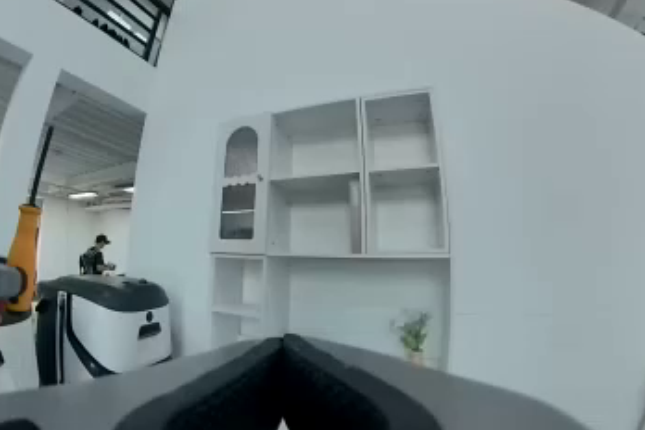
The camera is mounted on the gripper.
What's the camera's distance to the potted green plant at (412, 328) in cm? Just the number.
95.2
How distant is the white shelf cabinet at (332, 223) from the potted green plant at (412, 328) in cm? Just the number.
56.0
